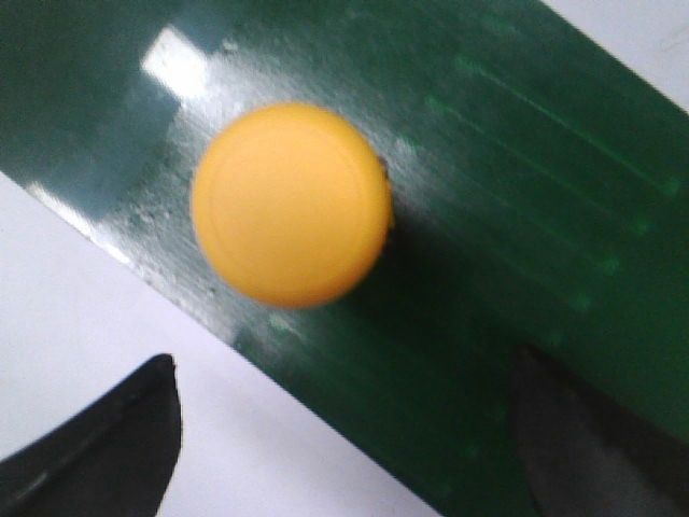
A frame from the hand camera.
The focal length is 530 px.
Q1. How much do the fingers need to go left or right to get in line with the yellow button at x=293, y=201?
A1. Left: 11 mm

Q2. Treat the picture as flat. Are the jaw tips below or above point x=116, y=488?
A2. Above

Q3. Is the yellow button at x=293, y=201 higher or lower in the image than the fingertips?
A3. Higher

